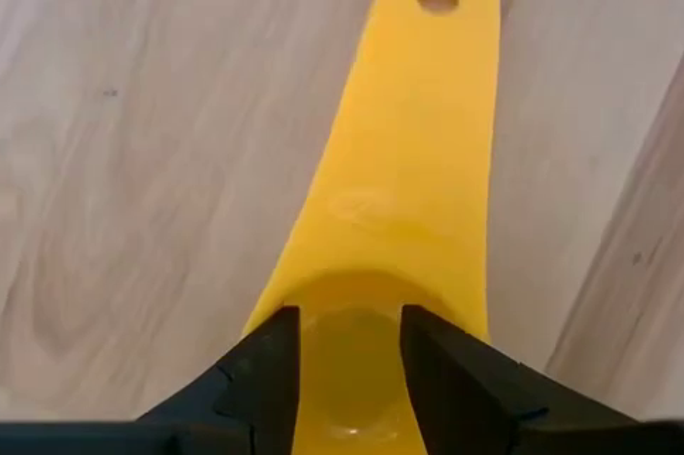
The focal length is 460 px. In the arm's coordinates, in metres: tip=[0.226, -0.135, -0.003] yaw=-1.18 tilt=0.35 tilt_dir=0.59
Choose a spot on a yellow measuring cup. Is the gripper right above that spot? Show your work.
Yellow measuring cup: pixel (383, 250)
Spot straight below the gripper: (352, 327)
Offset right in the picture ≈ 0.008 m
Offset up in the picture ≈ 0.019 m
Picture right, in the arm's axes = (cos(yaw), sin(yaw)) = (cos(-1.18), sin(-1.18)) = (0.381, -0.925)
Picture up, in the arm's axes = (-sin(yaw), cos(yaw)) = (0.925, 0.381)
Move = offset right · picture right + offset up · picture up = 0.008 · (0.381, -0.925) + 0.019 · (0.925, 0.381) = (0.021, 0.000) m
Goal = tip + move = (0.226, -0.135) + (0.021, 0.000) = (0.247, -0.135) m
Length of the move = √(0.021² + 0.000²) = 0.021 m
Lined up (within 0.02 m)? 0.021 ≥ 0.02, so no
